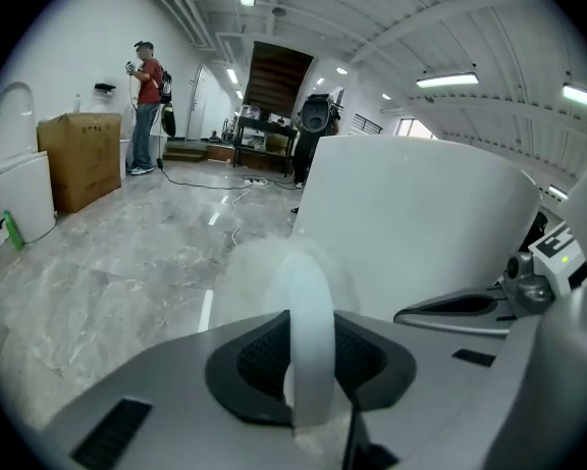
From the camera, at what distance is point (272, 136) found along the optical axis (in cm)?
270.8

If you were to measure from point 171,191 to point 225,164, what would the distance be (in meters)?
1.719

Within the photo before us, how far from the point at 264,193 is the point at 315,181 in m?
1.024

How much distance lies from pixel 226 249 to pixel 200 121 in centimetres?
491.2

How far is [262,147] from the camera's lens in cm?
265.7

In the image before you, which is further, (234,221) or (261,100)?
(261,100)

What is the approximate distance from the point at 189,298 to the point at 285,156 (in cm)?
283.4

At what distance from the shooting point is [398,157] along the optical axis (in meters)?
0.240

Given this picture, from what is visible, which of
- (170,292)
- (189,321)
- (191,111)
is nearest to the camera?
(189,321)

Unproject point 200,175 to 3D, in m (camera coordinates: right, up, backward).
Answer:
(-1.077, 0.679, -1.581)

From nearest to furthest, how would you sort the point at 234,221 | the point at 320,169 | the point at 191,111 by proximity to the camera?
the point at 320,169, the point at 234,221, the point at 191,111

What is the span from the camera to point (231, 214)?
0.969 m

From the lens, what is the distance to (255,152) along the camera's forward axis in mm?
2583

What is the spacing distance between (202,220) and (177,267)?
38.6cm

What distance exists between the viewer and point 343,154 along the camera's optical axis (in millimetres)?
426

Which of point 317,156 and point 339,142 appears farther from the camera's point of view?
point 317,156

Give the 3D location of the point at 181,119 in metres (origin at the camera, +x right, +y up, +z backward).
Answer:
(-2.582, 2.619, -2.631)

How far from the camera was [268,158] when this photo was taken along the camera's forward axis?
9.256 ft

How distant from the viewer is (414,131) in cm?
365.5

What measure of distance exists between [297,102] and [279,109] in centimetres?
53.1

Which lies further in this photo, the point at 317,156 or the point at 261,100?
the point at 261,100

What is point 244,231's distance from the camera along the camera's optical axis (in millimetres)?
834

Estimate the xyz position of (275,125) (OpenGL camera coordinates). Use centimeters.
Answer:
(-30.8, 176.0, -218.9)
